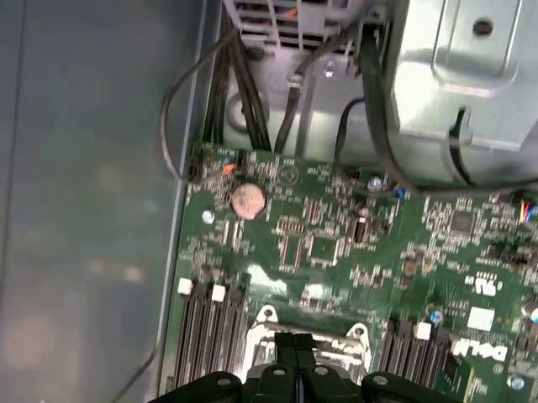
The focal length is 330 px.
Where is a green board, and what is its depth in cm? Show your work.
Location: (383, 258)
Opposite edges: (179, 241), (521, 305)
Span in pixels = sqrt((521 - 179)^2 + (305 - 241)^2) = 348 px
Real span: about 20.4 cm
Depth = focal length * real span / span in pixels = 330 * 20.4 / 348 = 19.3 cm
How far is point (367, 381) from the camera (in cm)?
9.8
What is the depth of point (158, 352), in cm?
21.0
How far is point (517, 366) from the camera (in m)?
0.191
